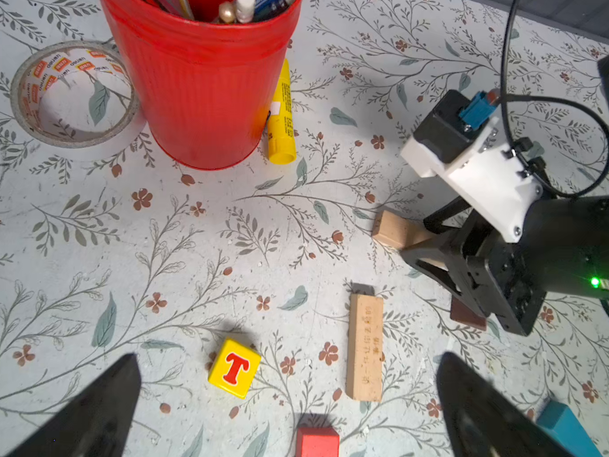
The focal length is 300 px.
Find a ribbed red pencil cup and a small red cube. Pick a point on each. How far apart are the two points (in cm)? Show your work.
Ribbed red pencil cup: at (203, 70), depth ≈ 15.2 cm
Small red cube: at (318, 441), depth ≈ 22.2 cm
Difference across the image ≈ 23.7 cm
Depth difference = 22.2 - 15.2 = 7.0 cm
Total distance = √(difference across the image² + depth difference²) = √(23.7² + 7.0²) = 24.7 cm
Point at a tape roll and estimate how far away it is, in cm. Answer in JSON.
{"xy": [75, 101], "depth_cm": 25.9}
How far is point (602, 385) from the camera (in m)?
0.307
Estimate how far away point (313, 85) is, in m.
0.322
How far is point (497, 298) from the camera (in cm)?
19.6
